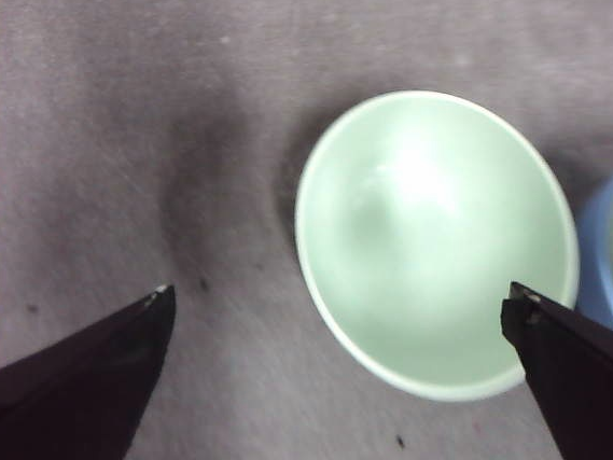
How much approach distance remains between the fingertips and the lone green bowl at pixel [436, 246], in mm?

Approximately 138 mm

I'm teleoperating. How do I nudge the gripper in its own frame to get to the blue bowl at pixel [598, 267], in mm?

129 mm to the right, 46 mm down and 105 mm forward

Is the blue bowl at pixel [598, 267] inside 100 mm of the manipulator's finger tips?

No

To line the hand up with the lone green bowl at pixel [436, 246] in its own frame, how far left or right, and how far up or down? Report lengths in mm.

54 mm to the right and 50 mm down

